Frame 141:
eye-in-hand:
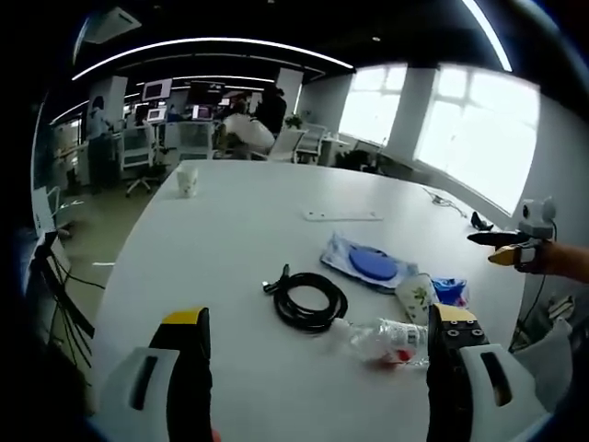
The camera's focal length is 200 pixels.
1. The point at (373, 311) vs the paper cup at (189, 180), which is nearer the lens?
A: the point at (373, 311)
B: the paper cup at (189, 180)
A
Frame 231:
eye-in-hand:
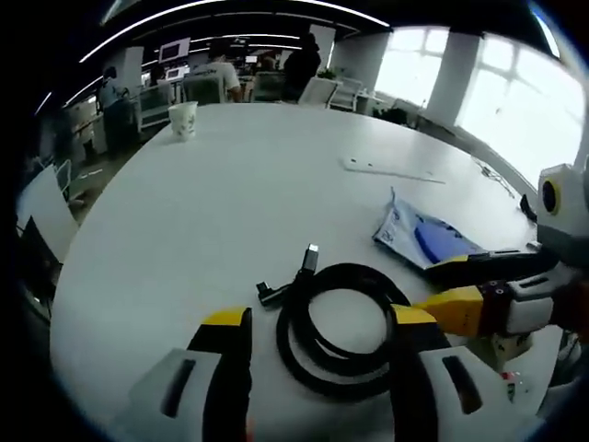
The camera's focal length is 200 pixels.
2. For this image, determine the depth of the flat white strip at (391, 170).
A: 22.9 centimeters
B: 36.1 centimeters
B
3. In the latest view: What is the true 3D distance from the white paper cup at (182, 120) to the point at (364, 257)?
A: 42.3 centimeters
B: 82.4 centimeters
A
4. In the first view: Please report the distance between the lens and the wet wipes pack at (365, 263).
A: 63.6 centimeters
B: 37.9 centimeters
B
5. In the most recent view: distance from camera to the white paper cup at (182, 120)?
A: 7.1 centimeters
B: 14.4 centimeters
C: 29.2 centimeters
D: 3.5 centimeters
C
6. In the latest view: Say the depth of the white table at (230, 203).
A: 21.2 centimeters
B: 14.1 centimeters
A
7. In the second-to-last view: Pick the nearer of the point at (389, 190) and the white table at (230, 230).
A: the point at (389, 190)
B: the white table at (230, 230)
B
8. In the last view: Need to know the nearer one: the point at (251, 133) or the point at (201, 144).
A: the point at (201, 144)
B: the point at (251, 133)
A
